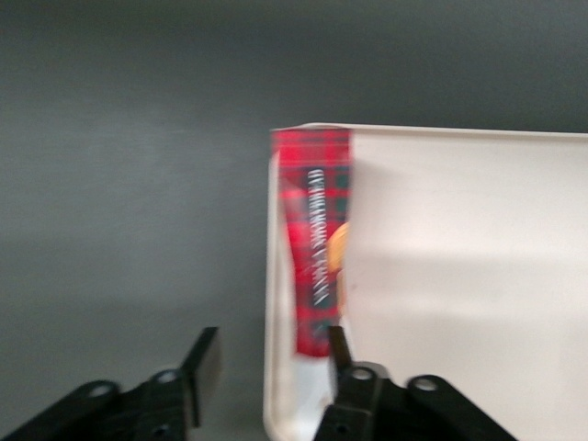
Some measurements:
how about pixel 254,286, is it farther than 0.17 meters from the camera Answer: yes
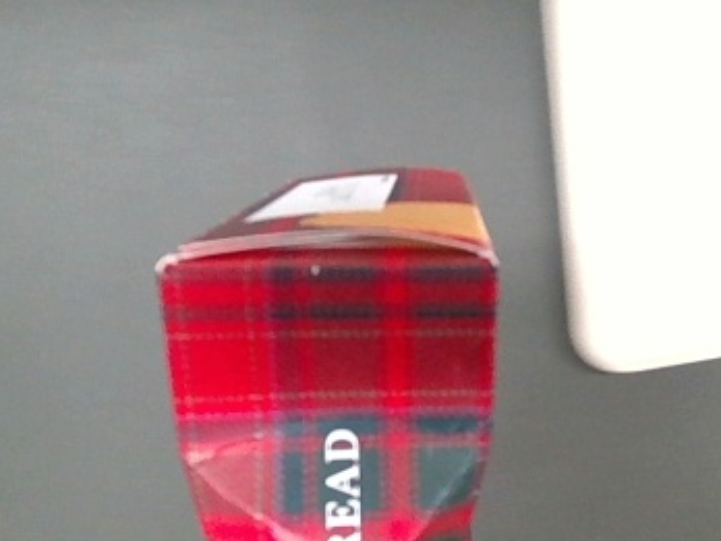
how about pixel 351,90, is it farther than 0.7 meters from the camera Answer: no
